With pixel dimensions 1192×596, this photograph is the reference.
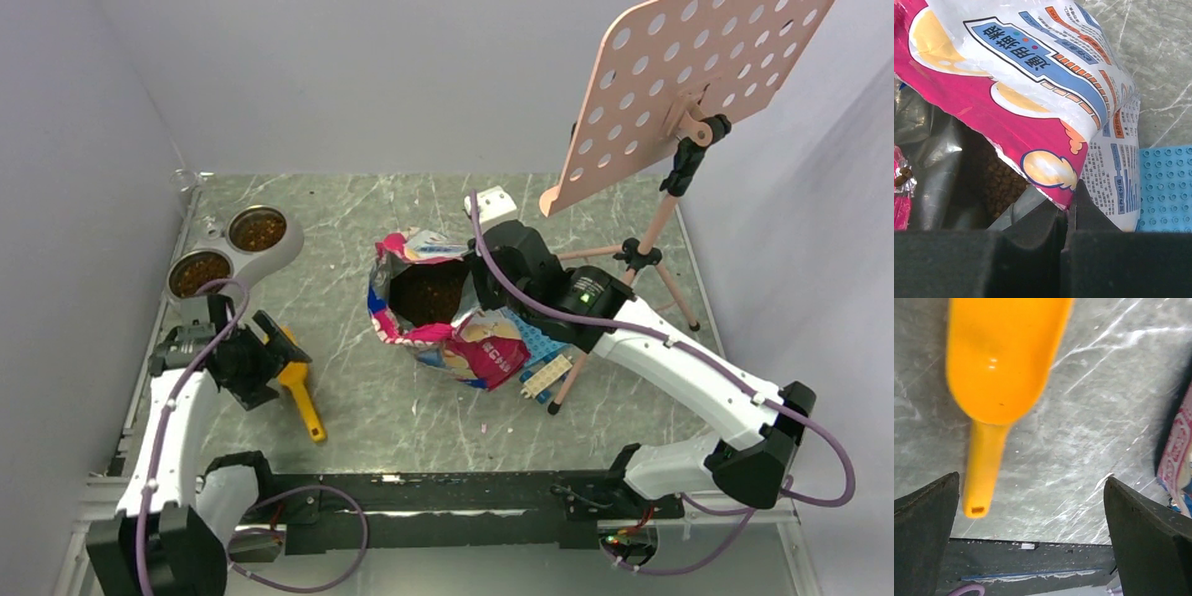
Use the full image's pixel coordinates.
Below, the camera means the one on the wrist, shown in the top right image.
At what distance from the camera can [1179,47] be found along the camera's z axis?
1.368 ft

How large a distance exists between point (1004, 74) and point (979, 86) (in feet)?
0.046

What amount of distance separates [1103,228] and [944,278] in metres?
0.056

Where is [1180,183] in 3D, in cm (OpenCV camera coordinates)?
(19.5, 4.9, 37.2)

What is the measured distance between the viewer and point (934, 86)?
0.402 ft

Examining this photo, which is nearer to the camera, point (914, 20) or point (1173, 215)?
point (914, 20)

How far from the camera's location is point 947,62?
0.425ft

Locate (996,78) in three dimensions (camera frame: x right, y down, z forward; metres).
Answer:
(-0.020, -0.031, 0.128)

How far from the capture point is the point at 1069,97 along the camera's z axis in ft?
0.416

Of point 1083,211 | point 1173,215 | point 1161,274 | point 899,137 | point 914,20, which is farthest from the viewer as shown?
point 1173,215

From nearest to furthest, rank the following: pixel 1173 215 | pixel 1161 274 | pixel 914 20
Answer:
pixel 1161 274 < pixel 914 20 < pixel 1173 215

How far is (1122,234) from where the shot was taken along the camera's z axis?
31mm

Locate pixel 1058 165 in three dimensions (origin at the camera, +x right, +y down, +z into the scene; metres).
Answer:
(0.006, 0.006, 0.107)

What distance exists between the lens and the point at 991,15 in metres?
0.154

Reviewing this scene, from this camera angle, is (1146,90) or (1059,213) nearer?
(1059,213)

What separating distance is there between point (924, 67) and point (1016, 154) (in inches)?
2.28

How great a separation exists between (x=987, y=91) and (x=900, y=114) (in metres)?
0.108

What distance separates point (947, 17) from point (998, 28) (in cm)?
2.5

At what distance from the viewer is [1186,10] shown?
0.424 m

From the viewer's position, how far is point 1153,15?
0.428 m

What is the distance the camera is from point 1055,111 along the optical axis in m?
0.121

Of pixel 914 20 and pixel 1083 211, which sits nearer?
pixel 1083 211

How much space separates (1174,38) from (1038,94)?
0.393 metres
